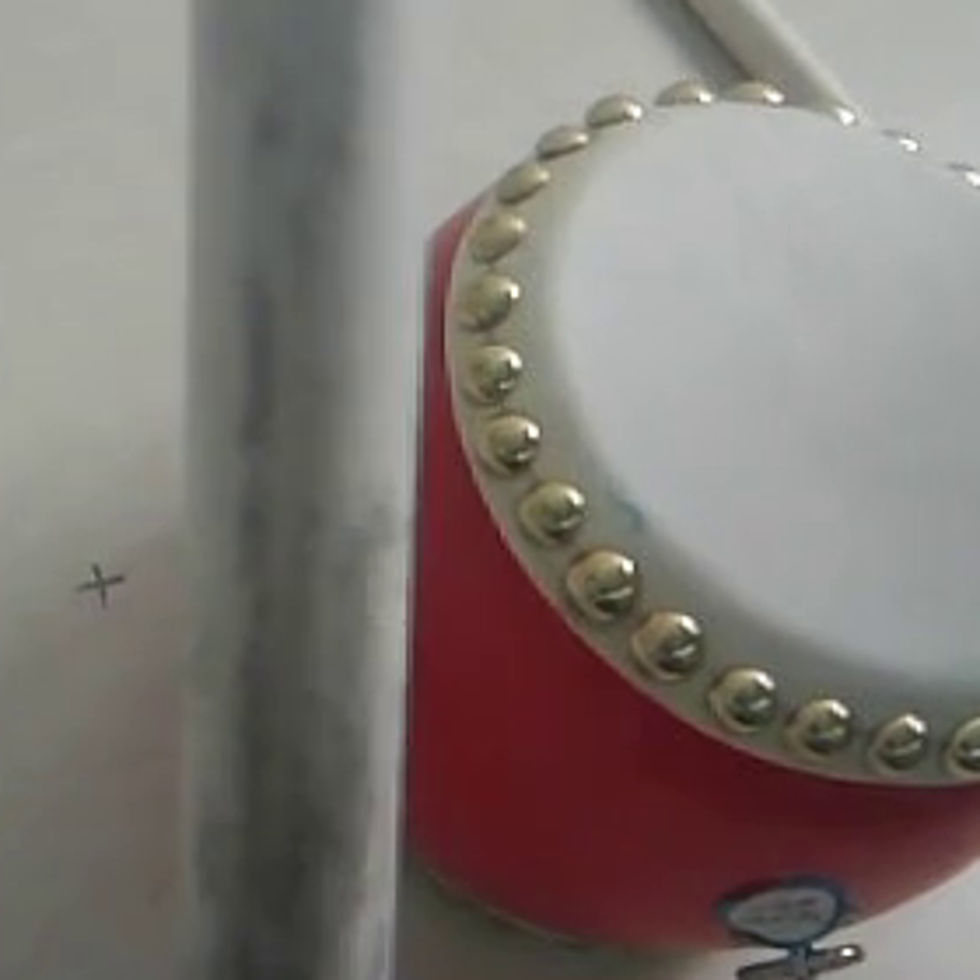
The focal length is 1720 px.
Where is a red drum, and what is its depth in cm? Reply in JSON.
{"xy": [799, 537], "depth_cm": 24.2}
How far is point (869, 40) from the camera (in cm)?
46.7
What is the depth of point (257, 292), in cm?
9.8
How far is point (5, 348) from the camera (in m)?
0.347
